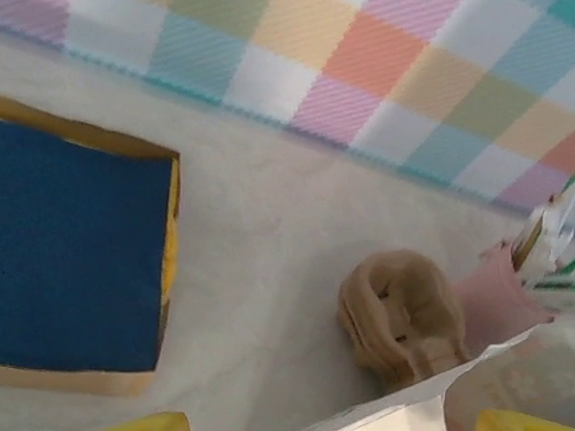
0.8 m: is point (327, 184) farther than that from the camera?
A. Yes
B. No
B.
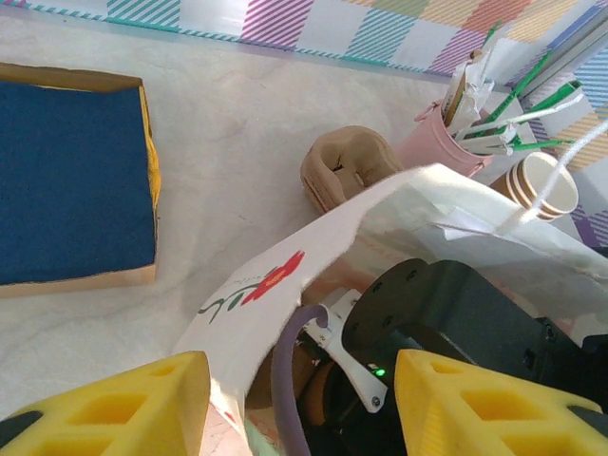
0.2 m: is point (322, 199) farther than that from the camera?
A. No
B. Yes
B.
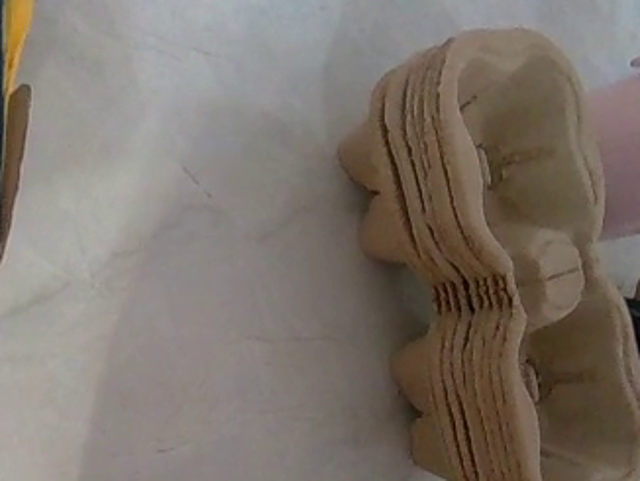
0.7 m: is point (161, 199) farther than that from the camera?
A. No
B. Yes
A.
